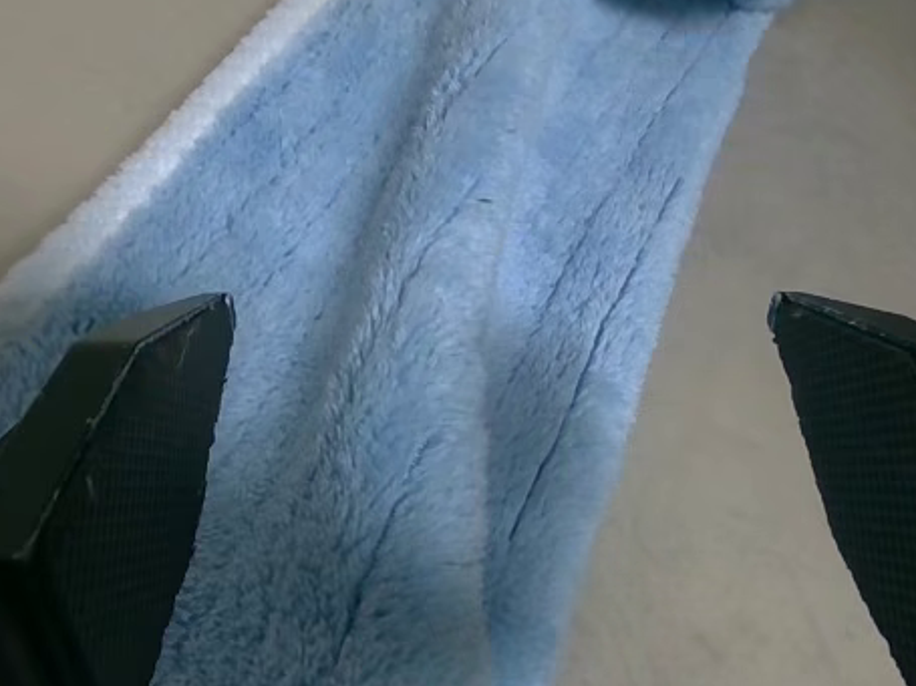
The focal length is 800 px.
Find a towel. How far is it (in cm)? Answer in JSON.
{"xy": [437, 174], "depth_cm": 14.6}
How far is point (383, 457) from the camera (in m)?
0.109
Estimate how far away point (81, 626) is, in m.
0.062
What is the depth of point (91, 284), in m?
0.124
